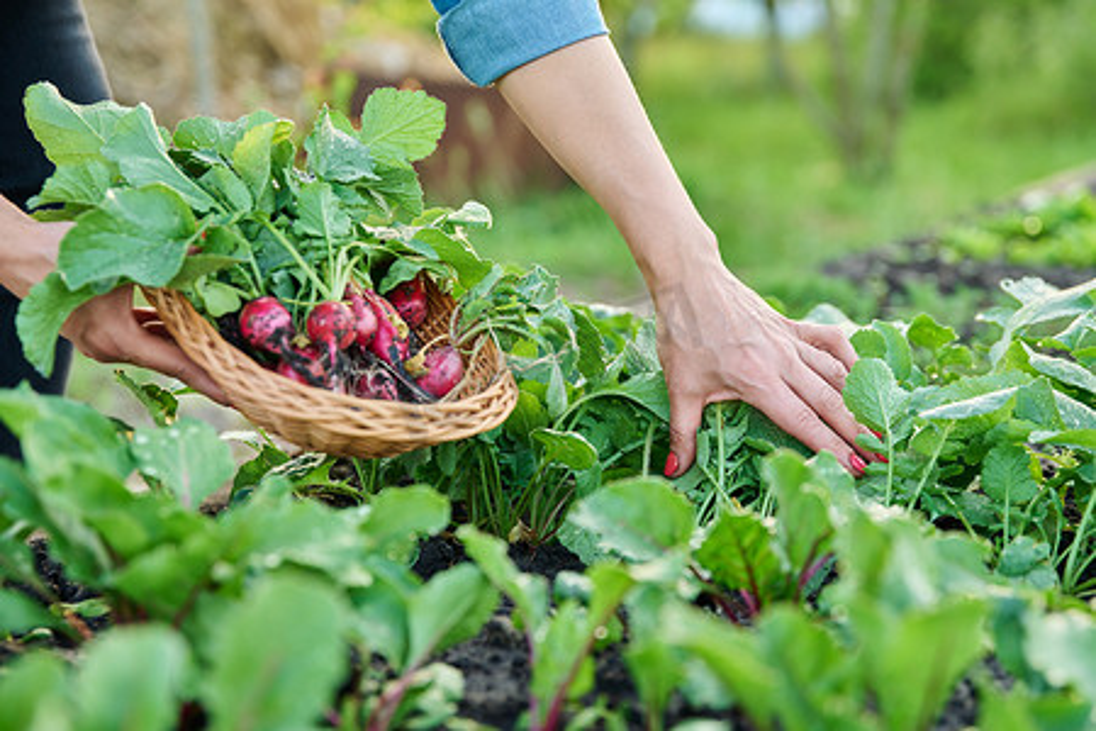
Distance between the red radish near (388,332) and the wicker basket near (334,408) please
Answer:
11.5 centimeters
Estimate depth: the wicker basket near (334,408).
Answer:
105.9 centimeters
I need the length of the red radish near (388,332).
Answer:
4.9 centimeters
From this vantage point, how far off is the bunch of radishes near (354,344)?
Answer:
115.3 centimeters
